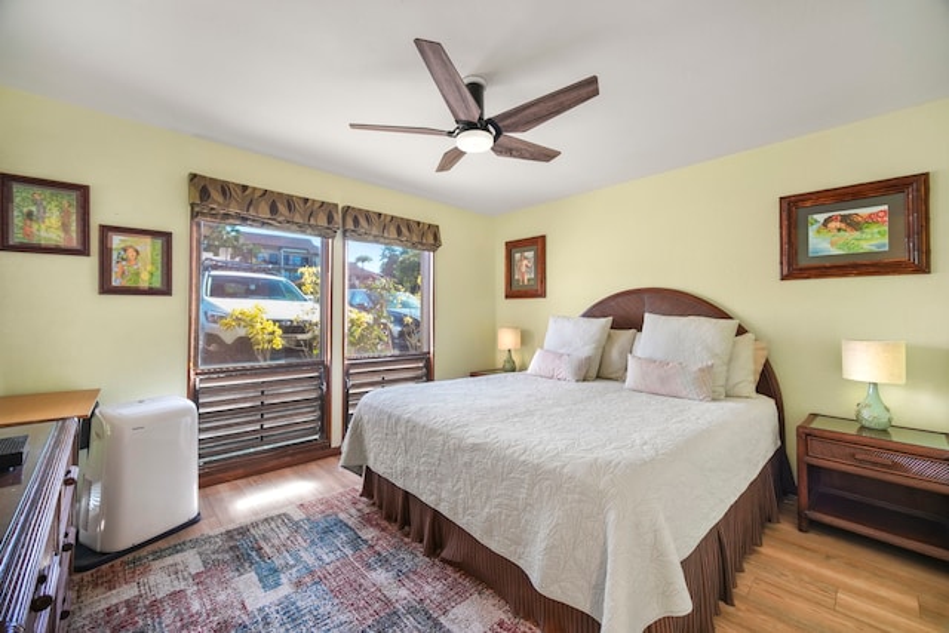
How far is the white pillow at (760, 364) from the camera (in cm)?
267.8
